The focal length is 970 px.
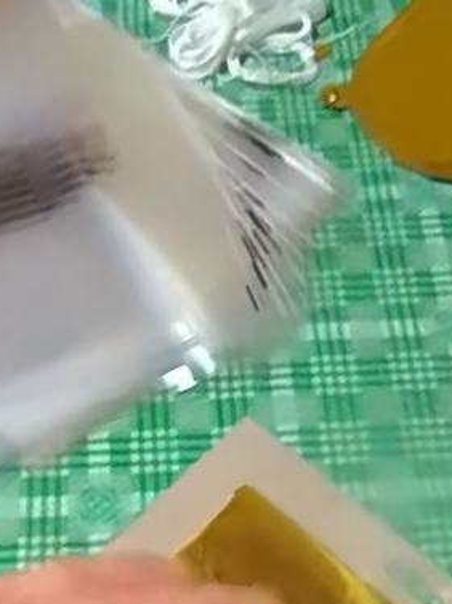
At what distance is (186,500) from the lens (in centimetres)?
38.9

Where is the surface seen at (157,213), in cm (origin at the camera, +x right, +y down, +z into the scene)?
(-3.2, -4.1, 46.3)

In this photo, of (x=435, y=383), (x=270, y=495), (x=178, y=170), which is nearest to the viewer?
(x=270, y=495)

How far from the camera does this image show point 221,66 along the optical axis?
0.530 metres

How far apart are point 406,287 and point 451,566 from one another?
0.137 meters

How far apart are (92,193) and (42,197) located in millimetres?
24

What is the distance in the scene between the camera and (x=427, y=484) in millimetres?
407

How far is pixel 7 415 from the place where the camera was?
400 mm

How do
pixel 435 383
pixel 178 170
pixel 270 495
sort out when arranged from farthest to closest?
pixel 178 170, pixel 435 383, pixel 270 495

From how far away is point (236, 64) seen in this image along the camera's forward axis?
0.532 meters

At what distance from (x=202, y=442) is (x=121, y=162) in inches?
5.87

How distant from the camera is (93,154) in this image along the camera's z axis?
479mm

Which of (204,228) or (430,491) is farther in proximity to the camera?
(204,228)

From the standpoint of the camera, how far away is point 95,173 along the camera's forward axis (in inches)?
18.65

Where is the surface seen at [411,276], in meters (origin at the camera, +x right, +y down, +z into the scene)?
(0.086, -0.011, 0.468)

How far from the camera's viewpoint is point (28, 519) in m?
0.382

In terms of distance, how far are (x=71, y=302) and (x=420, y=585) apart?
191mm

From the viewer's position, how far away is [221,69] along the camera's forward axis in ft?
1.738

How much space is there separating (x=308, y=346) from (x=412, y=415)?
55 mm

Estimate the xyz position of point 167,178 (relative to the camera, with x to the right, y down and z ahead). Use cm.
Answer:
(-2.8, -5.8, 47.6)

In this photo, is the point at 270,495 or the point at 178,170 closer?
the point at 270,495

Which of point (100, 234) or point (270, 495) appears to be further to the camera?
point (100, 234)
